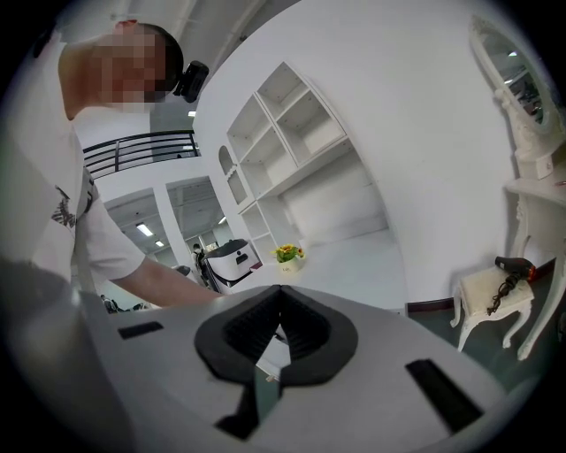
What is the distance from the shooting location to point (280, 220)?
1041mm

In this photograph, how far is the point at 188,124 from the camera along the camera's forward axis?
320.4cm

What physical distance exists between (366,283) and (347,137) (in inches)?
22.58

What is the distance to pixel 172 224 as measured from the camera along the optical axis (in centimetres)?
164.7

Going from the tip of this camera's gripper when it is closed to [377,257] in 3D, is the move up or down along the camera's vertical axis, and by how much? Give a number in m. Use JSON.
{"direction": "down", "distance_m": 0.092}

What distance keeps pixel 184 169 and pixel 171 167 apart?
0.743 feet

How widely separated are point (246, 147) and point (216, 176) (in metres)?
1.188

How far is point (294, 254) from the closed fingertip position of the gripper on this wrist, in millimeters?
647

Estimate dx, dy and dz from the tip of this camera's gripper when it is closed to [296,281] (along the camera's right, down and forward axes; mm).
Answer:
(74, 231, 495)

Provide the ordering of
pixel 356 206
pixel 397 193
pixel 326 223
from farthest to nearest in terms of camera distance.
pixel 326 223 > pixel 356 206 > pixel 397 193

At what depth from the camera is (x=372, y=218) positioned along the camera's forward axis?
28.57 inches

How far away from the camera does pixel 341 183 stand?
2.626ft

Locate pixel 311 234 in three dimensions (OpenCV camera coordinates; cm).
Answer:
(23.7, 9.7, 107.2)

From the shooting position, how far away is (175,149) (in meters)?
2.055

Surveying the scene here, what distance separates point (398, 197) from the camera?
59.6cm

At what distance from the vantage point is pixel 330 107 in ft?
1.572

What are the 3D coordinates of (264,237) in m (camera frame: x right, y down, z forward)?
(-0.165, 0.142, 1.217)

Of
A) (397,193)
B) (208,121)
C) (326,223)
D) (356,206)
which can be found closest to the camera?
(397,193)

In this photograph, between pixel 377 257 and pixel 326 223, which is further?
pixel 326 223

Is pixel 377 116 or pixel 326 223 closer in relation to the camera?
pixel 377 116

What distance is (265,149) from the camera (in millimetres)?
904

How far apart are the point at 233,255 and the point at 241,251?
0.369 ft

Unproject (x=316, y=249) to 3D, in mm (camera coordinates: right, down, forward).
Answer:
(240, 200, 930)

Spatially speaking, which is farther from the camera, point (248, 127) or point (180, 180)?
point (180, 180)

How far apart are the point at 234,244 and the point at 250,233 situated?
1.684 ft

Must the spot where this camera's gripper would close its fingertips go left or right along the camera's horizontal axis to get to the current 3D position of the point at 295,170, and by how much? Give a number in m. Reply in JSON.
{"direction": "right", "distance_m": 0.077}

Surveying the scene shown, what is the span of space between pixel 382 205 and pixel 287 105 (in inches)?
36.48
